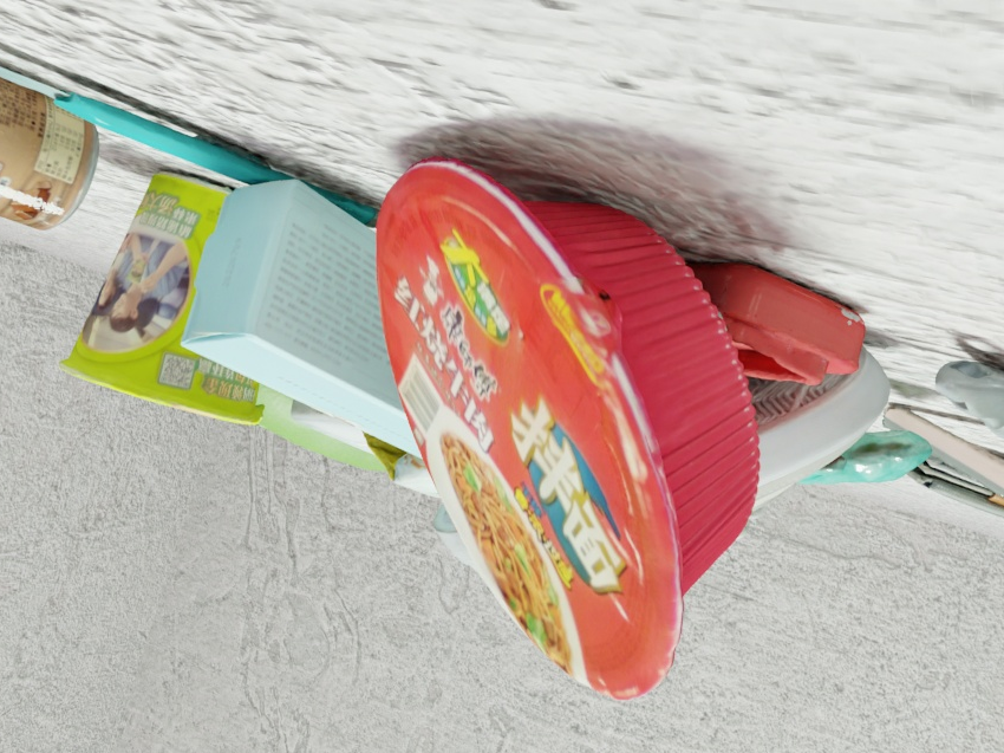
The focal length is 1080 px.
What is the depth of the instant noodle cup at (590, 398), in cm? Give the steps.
Opposite edges: (420, 162), (648, 692)
True size across the view ~ 20.4 cm
Size in pixels = sqrt((648 - 420)**2 + (692 - 162)**2) = 577 px
Distance = focal length * true size / size in pixels = 1080 * 20.4 / 577 = 38.2 cm
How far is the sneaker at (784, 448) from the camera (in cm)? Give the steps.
Opposite edges: (458, 560), (888, 391)
True size across the view ~ 22.5 cm
Size in pixels = sqrt((888 - 458)**2 + (560 - 391)**2) = 462 px
Distance = focal length * true size / size in pixels = 1080 * 22.5 / 462 = 52.6 cm
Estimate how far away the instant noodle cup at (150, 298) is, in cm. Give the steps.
Opposite edges: (163, 172), (163, 405)
True size across the view ~ 13.3 cm
Size in pixels = 405 - 172 = 233 px
Distance = focal length * true size / size in pixels = 1080 * 13.3 / 233 = 61.6 cm
